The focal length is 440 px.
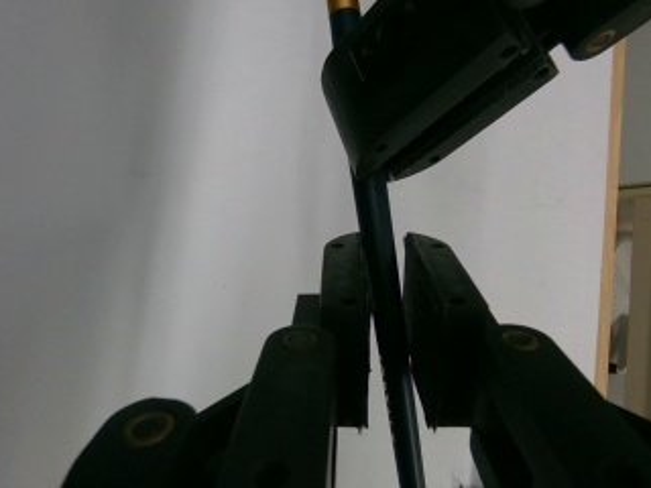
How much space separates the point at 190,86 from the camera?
0.17m

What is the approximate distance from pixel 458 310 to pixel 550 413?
0.02 metres

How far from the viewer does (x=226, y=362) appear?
0.602 ft

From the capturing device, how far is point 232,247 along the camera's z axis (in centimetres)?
18.5

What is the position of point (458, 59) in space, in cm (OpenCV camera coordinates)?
(2.2, -3.0, 7.2)

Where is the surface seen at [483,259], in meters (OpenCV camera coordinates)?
(0.108, 0.010, 0.297)

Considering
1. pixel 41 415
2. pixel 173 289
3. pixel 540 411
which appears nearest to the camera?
pixel 540 411

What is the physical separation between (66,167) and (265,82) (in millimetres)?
88

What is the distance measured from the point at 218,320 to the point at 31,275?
0.217ft

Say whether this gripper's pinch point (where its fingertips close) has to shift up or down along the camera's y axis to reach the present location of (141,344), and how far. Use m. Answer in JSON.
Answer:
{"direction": "down", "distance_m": 0.028}

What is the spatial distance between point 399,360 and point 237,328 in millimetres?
113

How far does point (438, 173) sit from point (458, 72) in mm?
202

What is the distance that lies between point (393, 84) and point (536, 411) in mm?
59

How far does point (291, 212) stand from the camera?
0.667 ft

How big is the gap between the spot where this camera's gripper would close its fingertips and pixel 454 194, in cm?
18.3

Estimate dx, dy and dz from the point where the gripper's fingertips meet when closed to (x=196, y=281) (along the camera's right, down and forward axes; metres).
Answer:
(-0.065, 0.006, 0.064)

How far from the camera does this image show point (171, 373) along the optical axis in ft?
0.56

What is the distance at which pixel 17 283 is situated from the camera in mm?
141

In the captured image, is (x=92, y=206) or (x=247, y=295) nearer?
(x=92, y=206)

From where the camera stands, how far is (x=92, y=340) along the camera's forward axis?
0.15 metres

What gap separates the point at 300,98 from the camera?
206 millimetres

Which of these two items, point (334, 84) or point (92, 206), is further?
point (92, 206)

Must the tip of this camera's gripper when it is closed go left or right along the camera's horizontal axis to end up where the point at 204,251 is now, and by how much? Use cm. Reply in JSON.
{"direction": "left", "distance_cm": 6.2}

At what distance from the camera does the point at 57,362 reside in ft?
0.48

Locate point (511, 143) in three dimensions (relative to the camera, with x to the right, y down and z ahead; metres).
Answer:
(0.138, -0.074, 0.319)

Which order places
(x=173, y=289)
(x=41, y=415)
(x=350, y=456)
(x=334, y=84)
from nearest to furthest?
1. (x=334, y=84)
2. (x=41, y=415)
3. (x=173, y=289)
4. (x=350, y=456)

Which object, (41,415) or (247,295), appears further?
(247,295)
